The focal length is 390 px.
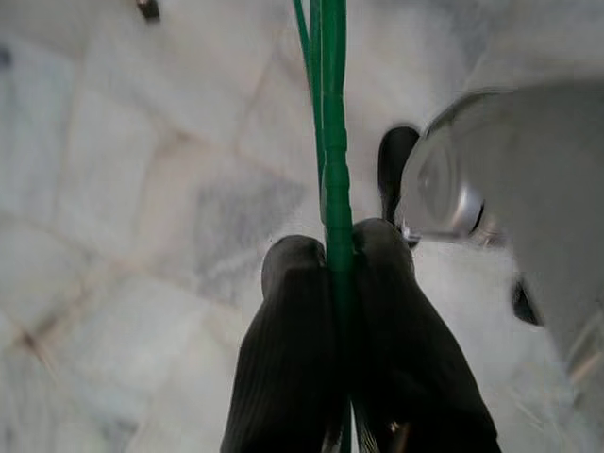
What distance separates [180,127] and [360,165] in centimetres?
28.9

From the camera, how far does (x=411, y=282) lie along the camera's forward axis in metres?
0.070

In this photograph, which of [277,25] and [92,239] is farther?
[92,239]

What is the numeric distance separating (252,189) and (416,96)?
28.6cm

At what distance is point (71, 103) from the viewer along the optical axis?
0.623 meters

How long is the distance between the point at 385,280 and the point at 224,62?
596 millimetres

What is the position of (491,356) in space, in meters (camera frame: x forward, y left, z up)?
(0.641, -0.309, -0.213)

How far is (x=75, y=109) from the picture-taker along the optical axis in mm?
624

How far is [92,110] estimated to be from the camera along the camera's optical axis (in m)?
0.621

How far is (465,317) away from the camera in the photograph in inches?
24.83

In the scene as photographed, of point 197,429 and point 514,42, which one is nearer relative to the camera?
point 514,42

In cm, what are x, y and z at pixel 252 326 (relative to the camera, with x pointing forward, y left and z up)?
(6.8, 0.9, -1.7)

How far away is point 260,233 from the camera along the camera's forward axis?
630 millimetres

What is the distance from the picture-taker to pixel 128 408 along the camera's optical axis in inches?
27.98

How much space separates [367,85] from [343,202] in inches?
21.28

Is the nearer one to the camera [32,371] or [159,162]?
[159,162]

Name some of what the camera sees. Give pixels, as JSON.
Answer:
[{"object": "thin green hanger", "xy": [330, 142]}]

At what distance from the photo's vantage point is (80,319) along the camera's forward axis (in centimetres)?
68.8
